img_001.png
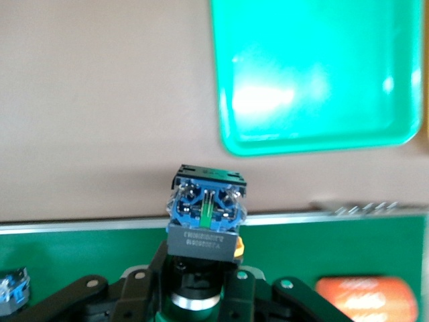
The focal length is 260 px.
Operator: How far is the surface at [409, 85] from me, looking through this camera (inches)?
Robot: I'd say 12.8 inches.
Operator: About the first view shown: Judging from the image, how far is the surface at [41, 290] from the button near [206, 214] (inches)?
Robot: Estimated: 11.6 inches.
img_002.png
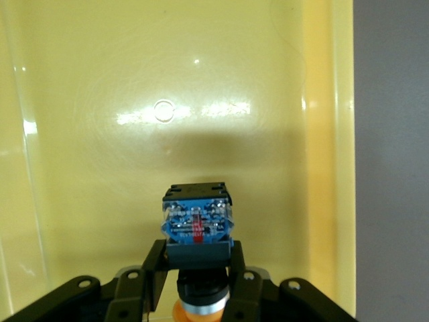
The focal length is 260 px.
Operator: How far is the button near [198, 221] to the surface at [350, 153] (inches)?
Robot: About 4.9 inches.
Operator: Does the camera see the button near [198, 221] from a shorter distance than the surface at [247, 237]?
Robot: yes
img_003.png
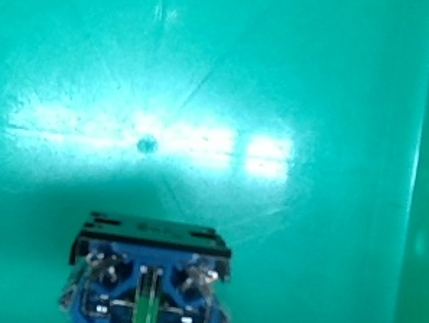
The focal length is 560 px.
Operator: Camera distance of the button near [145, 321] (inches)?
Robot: Estimated at 4.4 inches.
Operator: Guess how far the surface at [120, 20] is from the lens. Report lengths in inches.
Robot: The camera is 8.2 inches from the surface at [120, 20].
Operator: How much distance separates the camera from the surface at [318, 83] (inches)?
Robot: About 8.7 inches from the camera.
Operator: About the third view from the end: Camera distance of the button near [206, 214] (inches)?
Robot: 4.6 inches or so.
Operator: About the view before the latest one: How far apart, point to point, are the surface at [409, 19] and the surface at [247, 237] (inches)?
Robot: It's about 8.4 inches.
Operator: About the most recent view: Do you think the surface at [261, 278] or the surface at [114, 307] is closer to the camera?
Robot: I'd say the surface at [114, 307].
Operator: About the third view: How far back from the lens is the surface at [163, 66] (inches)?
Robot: That's 8.3 inches.
